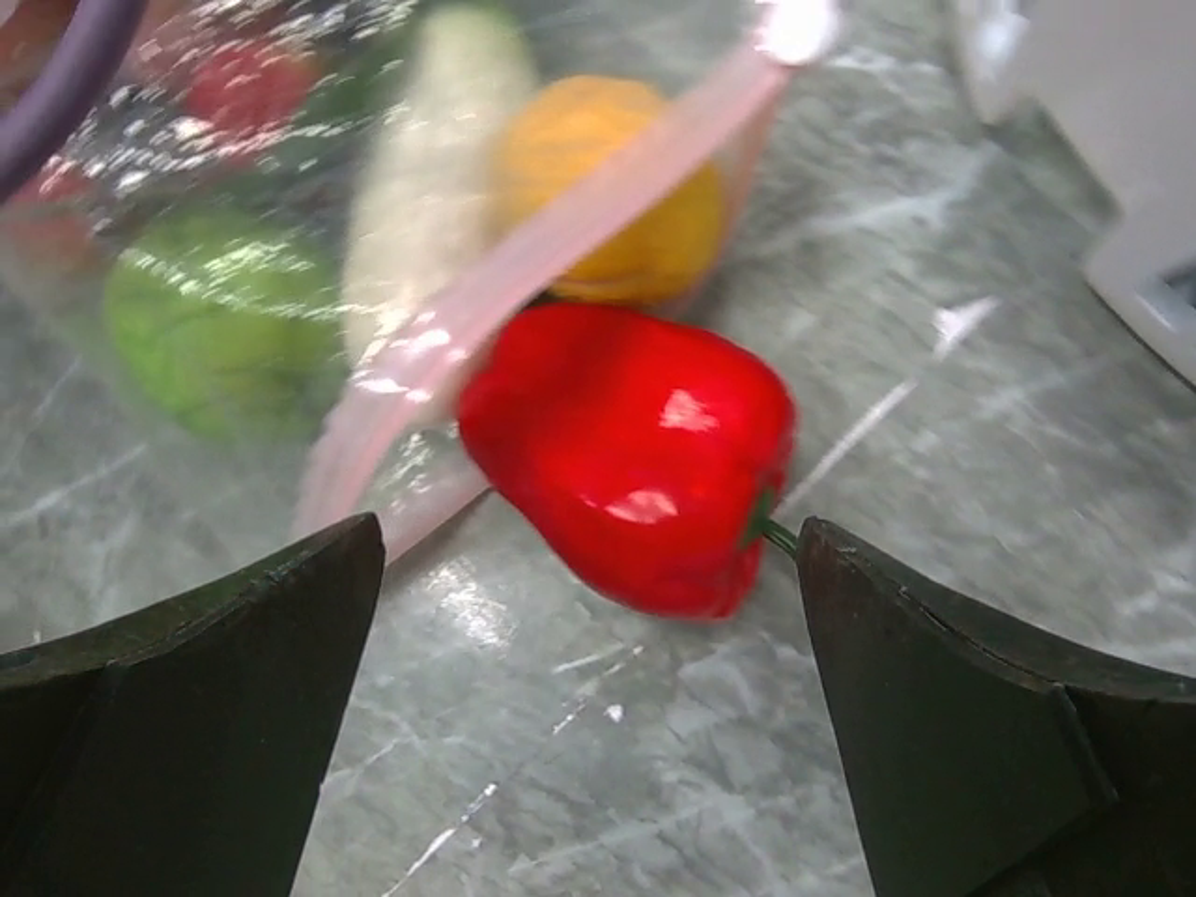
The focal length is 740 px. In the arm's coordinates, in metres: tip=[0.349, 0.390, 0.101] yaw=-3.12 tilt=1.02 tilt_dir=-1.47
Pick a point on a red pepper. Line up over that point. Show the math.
Red pepper: at (638, 434)
Spot straight below the gripper: (603, 536)
Offset right in the image: about 0.009 m
Offset up in the image: about 0.024 m
Image right, in the arm's axes = (cos(yaw), sin(yaw)) = (cos(-3.12), sin(-3.12)) = (-1.000, -0.022)
Image up, in the arm's axes = (-sin(yaw), cos(yaw)) = (0.022, -1.000)
Move = offset right * image right + offset up * image up = 0.009 * (-1.000, -0.022) + 0.024 * (0.022, -1.000) = (-0.008, -0.024) m
New position = tip + move = (0.349, 0.390) + (-0.008, -0.024) = (0.341, 0.366) m
Length of the move = sqrt((-0.008)^2 + (-0.024)^2) = 0.025 m
Lined up before moving (within 0.02 m)? 0.025 >= 0.02, so no
